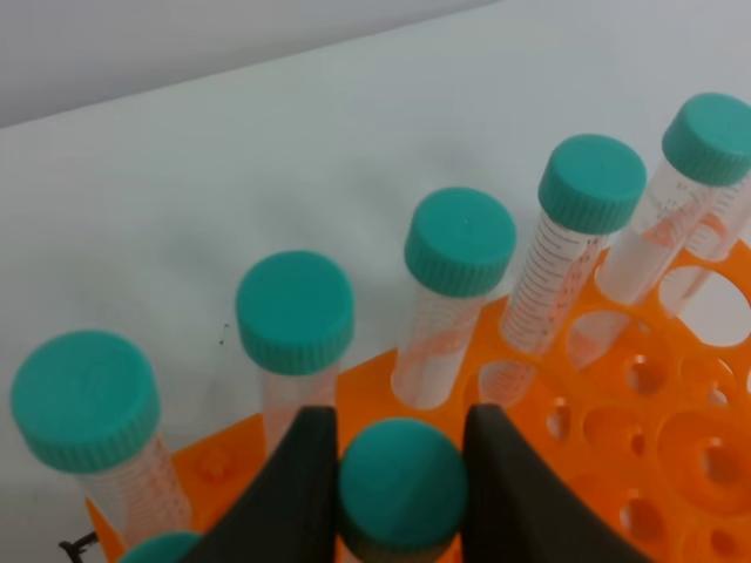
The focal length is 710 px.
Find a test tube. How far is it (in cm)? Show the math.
Position in the image: (401, 486)
Opposite edges: (338, 490), (466, 490)
Apparent size = 466 − 338 = 128 px
Physical size ≈ 1.9 cm
Depth = focal length × physical size ÷ apparent size = 710 × 1.9 ÷ 128 = 10.5 cm
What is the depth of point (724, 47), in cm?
45.7
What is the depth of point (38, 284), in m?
0.290
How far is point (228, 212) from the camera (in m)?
0.326
